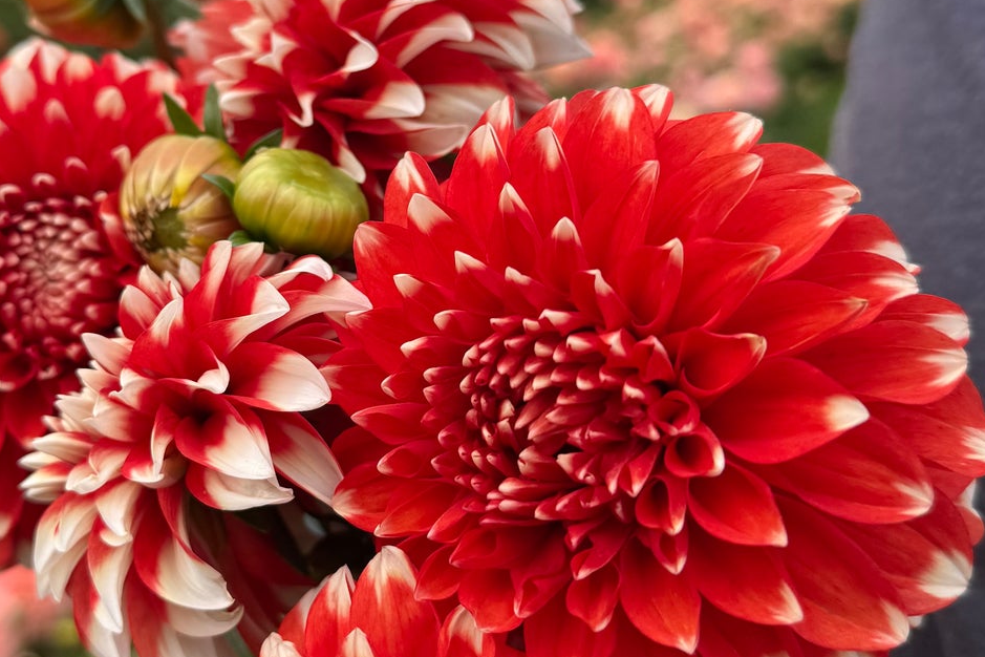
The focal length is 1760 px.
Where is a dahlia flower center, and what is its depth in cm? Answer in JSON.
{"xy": [577, 425], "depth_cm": 27.6}
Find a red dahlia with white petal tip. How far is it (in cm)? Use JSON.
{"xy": [662, 409], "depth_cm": 27.6}
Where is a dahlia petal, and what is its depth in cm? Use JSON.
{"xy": [862, 477], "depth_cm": 27.3}
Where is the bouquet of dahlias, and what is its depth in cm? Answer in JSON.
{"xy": [403, 453], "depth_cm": 28.6}
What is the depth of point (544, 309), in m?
0.280
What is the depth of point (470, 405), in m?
0.283
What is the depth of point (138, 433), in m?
0.296
